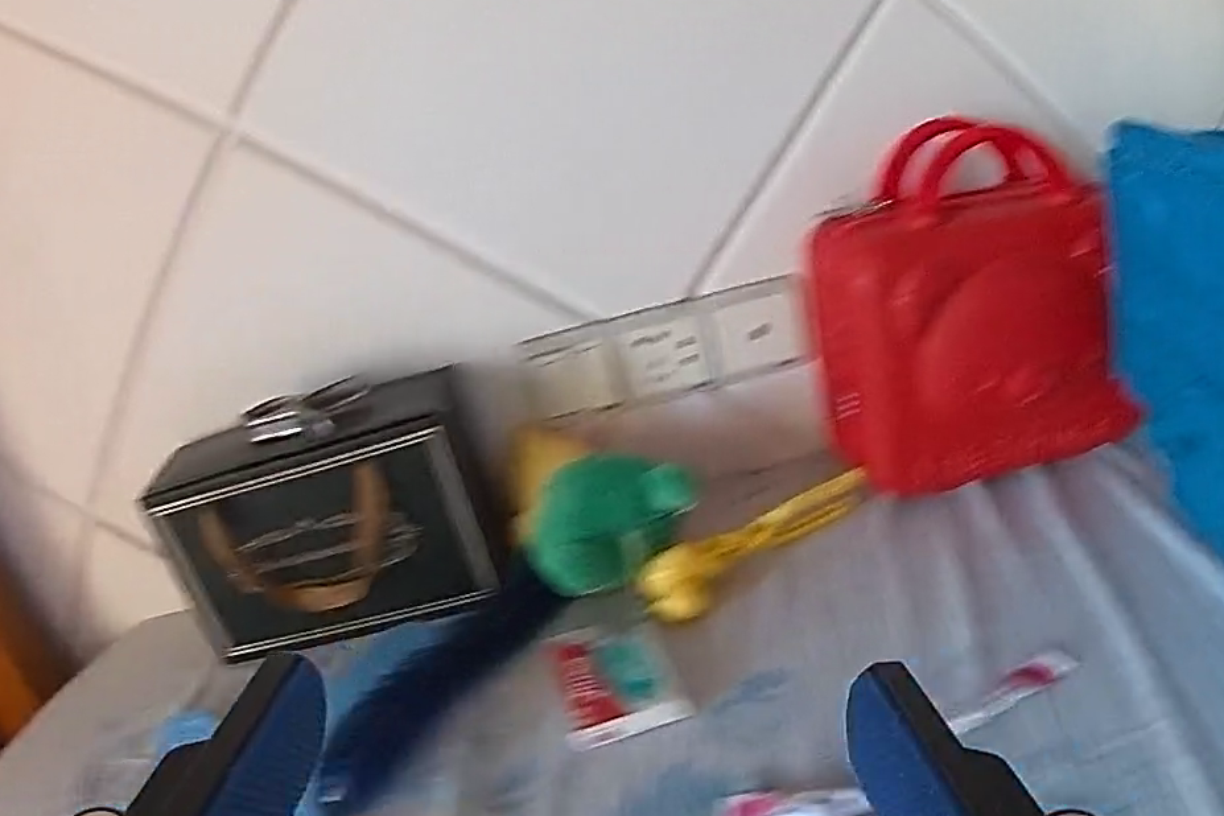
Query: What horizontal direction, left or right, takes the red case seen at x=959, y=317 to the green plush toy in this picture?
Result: left
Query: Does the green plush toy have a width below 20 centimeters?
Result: yes
